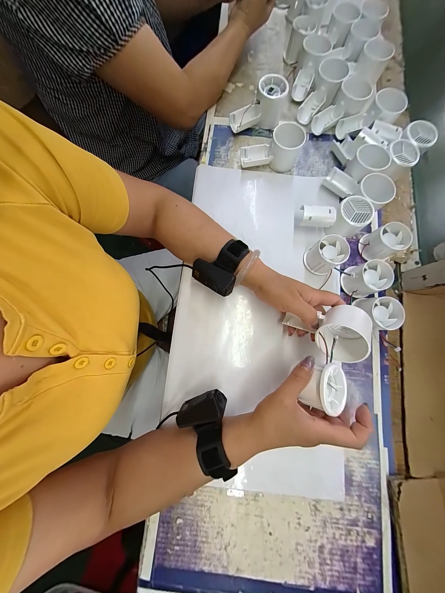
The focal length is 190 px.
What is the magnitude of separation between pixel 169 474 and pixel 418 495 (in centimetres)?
36.2

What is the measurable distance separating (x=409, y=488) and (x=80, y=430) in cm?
45.5

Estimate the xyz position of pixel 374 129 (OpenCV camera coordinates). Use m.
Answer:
(0.290, -0.318, 0.356)

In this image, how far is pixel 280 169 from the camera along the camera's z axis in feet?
1.254

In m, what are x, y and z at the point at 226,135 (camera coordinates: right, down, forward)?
(0.008, -0.345, 0.401)

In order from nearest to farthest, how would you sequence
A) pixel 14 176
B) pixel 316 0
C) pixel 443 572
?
pixel 14 176 → pixel 443 572 → pixel 316 0

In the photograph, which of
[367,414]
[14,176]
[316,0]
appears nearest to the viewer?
[14,176]

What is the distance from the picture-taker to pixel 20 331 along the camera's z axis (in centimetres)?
14.6

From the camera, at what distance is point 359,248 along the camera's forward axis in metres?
0.346

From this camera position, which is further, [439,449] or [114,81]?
[114,81]

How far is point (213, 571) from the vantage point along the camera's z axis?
26.5cm

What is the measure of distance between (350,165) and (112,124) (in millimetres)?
544

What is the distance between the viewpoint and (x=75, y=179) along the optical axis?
18.7 cm

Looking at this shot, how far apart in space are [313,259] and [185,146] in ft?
1.840

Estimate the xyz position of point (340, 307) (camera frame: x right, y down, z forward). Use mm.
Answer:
(166, 16, 264)

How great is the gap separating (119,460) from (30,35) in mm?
646

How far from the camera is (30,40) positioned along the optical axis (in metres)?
0.295

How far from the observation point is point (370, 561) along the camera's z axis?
26.9 centimetres

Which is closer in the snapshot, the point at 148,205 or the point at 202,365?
the point at 148,205

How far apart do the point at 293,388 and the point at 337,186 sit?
375 millimetres

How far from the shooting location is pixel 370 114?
371mm

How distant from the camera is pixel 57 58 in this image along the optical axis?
0.308 meters

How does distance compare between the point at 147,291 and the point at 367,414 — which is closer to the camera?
the point at 367,414
